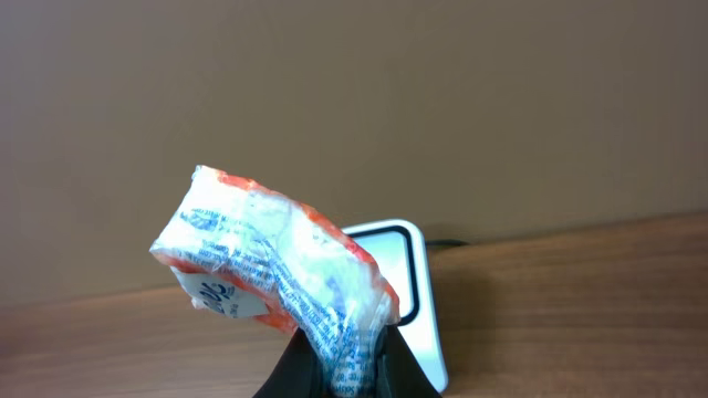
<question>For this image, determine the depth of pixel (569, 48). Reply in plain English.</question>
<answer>Pixel (569, 48) appears at a camera distance of 26 centimetres.</answer>
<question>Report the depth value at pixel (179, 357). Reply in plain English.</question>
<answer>The distance between the lens and pixel (179, 357) is 39 centimetres.</answer>
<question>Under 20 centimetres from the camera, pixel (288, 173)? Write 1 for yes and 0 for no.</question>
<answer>0</answer>
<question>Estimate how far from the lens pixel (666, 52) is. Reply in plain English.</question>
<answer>From the lens, pixel (666, 52) is about 25 centimetres away.</answer>
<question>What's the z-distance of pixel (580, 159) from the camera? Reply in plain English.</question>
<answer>Seen from the camera, pixel (580, 159) lies at a depth of 31 centimetres.</answer>
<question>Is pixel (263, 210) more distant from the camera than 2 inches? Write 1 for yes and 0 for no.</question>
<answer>1</answer>
